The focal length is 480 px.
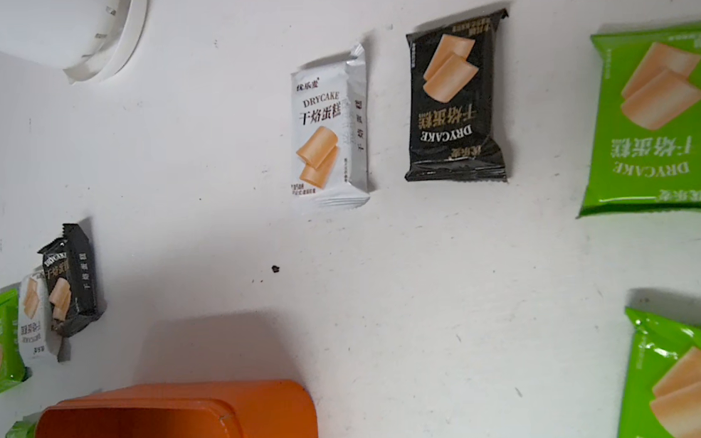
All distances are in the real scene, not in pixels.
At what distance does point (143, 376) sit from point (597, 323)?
12.37 inches

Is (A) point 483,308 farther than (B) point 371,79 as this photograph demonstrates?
No

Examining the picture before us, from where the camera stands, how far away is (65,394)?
0.421 meters

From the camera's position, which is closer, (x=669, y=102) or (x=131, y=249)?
(x=669, y=102)

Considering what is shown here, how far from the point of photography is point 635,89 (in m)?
0.186

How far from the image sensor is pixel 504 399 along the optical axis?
21.8 cm

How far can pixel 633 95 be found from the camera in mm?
186

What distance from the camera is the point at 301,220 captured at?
0.973 ft

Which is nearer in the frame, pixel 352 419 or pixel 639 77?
pixel 639 77

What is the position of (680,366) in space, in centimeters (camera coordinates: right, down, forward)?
(12.5, 5.2, 16.9)

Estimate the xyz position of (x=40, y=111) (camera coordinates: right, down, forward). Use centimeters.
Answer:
(-29.5, -9.7, 49.1)

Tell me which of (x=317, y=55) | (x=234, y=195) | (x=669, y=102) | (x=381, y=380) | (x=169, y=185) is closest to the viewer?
(x=669, y=102)

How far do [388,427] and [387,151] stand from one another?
139 millimetres

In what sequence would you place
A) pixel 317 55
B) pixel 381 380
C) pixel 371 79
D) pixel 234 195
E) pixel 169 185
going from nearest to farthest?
1. pixel 381 380
2. pixel 371 79
3. pixel 317 55
4. pixel 234 195
5. pixel 169 185

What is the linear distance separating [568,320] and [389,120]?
5.33 inches

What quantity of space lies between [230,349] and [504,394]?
7.08 inches

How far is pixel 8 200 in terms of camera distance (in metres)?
0.510

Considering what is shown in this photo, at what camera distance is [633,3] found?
0.202 metres

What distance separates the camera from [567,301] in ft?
0.677

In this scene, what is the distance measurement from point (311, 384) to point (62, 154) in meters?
0.330

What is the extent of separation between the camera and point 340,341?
272 mm

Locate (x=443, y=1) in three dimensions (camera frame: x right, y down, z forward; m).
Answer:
(0.051, -0.110, 0.256)

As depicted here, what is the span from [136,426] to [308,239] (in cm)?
19.4
